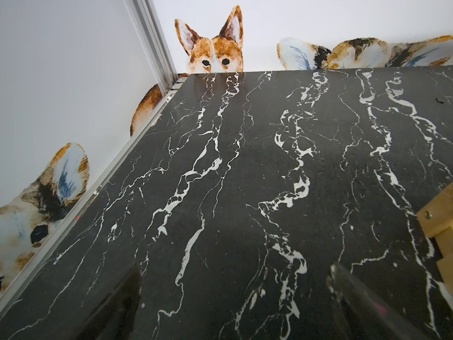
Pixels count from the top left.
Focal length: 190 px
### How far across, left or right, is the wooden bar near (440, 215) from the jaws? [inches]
Estimate: 6.1 in to the right.

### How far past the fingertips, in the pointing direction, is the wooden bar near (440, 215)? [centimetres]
5.0 cm more.

